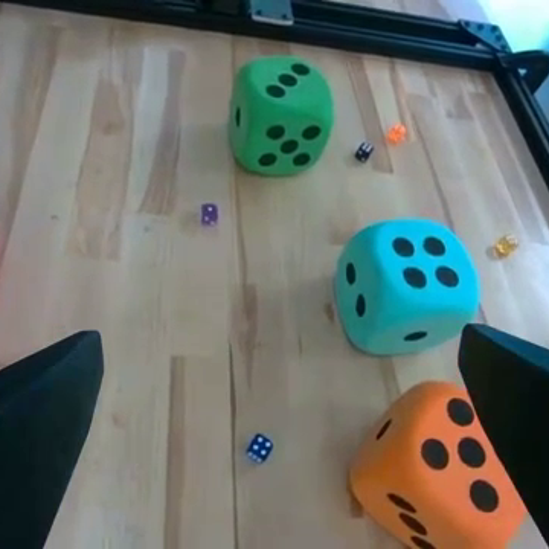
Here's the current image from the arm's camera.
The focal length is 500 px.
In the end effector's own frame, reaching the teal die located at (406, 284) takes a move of 9.8 cm right, 7.1 cm down and 21.8 cm forward.
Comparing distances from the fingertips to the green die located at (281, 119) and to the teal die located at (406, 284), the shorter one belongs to the teal die.
